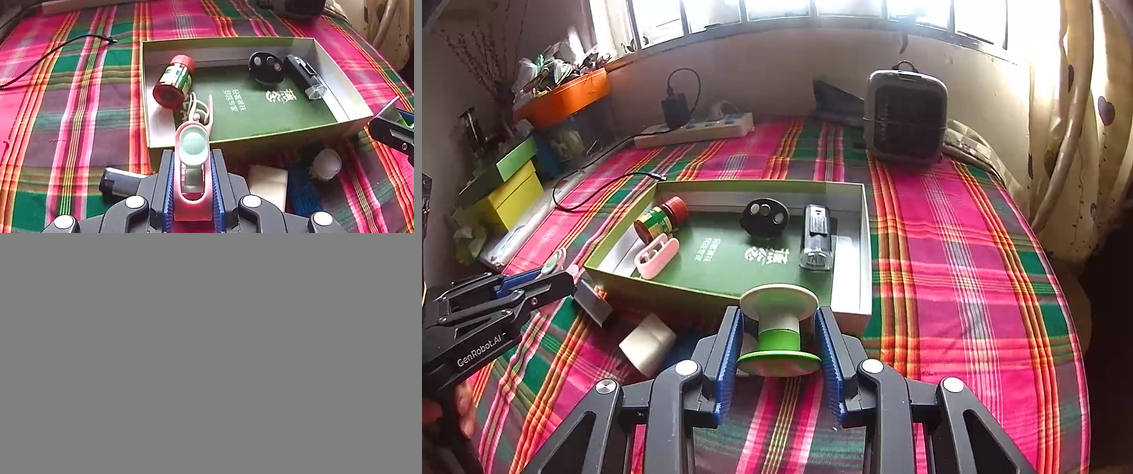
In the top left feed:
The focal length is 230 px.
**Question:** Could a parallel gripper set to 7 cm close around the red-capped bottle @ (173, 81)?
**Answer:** yes

